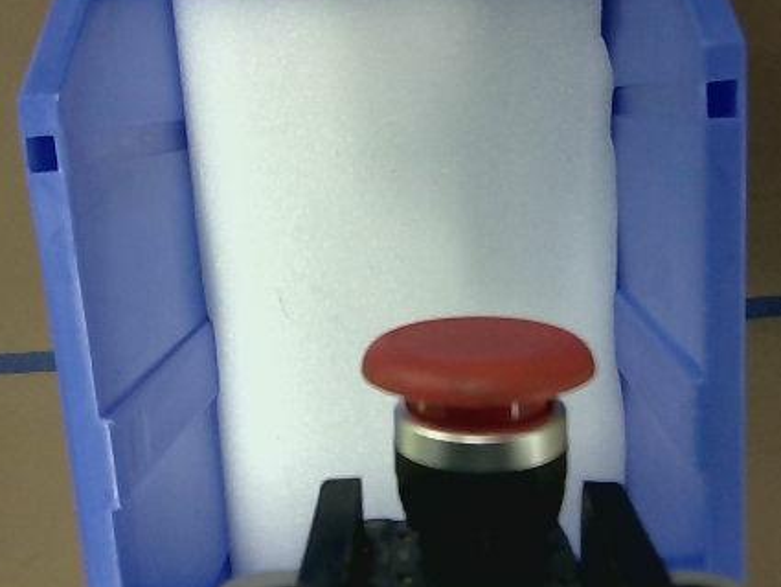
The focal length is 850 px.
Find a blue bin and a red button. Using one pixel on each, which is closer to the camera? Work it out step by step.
Blue bin: at (100, 100), depth ≈ 27.3 cm
Red button: at (471, 374), depth ≈ 14.0 cm
Compare the depths: 14.0 < 27.3
Closer: red button
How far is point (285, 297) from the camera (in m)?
0.36
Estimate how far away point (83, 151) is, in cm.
25.9
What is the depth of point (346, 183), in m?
0.35
